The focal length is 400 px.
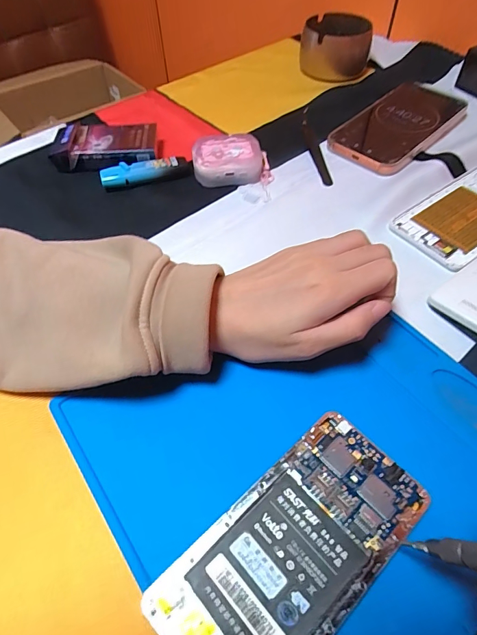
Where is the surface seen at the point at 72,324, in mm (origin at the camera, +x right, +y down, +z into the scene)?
(-98, 4, 240)

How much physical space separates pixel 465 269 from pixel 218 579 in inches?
10.74

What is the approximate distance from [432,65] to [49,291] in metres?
0.553

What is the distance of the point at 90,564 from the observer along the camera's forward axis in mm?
204

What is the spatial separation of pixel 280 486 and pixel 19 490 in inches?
5.83

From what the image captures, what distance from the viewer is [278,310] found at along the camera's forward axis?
24.0cm

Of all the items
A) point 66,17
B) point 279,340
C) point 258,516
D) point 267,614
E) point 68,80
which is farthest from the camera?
point 66,17

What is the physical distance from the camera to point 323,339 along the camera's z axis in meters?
0.238

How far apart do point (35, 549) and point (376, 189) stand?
374 millimetres

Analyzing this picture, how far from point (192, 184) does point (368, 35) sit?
313 mm

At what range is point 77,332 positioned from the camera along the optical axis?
9.42 inches

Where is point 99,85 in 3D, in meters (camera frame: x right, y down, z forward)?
(-0.338, -0.566, 0.984)

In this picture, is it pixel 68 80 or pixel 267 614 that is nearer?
pixel 267 614

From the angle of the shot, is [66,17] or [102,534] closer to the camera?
[102,534]

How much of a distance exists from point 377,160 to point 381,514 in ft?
1.051

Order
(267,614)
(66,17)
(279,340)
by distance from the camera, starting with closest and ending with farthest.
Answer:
1. (267,614)
2. (279,340)
3. (66,17)

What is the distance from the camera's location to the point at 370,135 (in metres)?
0.422

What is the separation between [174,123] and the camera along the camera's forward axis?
462mm

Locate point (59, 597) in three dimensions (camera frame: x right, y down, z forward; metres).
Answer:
(-0.087, 0.136, 0.196)

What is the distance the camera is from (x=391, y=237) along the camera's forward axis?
34.6cm

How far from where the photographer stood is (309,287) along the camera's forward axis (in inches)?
9.37

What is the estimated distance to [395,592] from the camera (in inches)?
7.69

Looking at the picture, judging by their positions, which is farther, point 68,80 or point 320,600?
point 68,80
